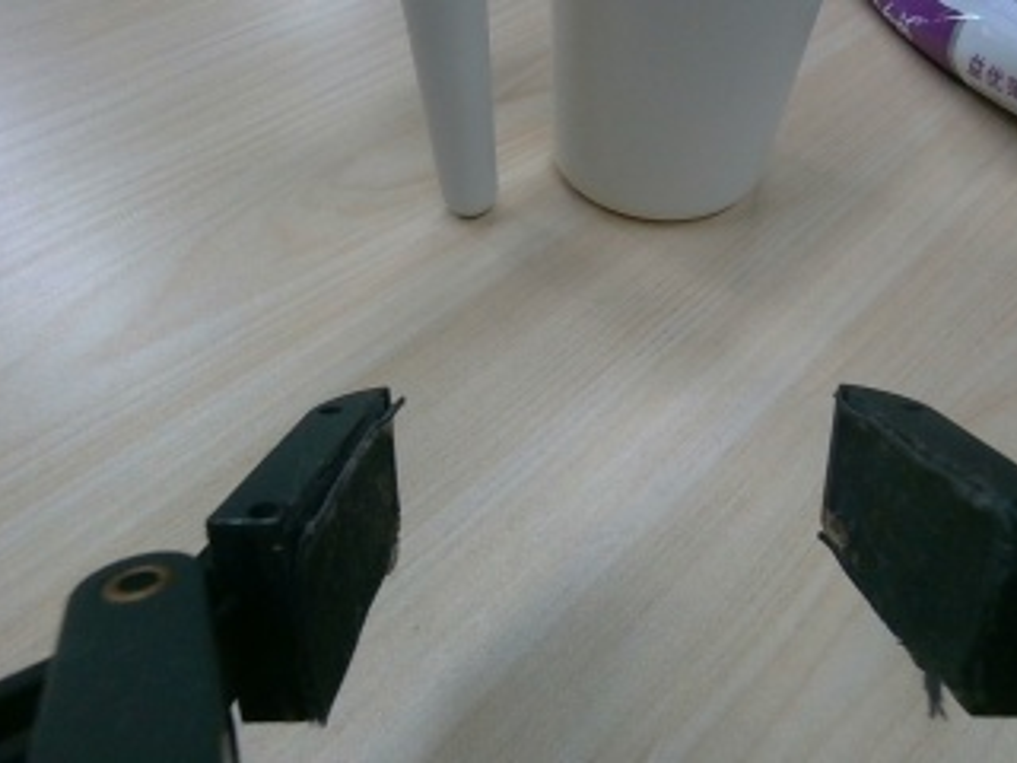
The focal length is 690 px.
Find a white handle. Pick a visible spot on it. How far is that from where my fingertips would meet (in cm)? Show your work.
Where the fingertips would meet: pixel (618, 427), depth ≈ 11.4 cm
White handle: pixel (459, 141), depth ≈ 19.1 cm
Forward = object depth - fingertip depth = 19.1 - 11.4 = 7.7 cm
Right of the fingertips ≈ -3.7 cm
Down from the fingertips ≈ -7.4 cm
Distance = √(forward² + right² + down²) = √(7.7² + (-3.7)² + (-7.4)²) = 11.3 cm
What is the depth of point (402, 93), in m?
0.259
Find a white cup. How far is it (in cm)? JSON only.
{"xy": [675, 68], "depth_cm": 17.4}
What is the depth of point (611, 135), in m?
0.196
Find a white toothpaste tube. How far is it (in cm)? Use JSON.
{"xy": [996, 39], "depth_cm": 24.1}
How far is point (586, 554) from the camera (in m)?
0.150
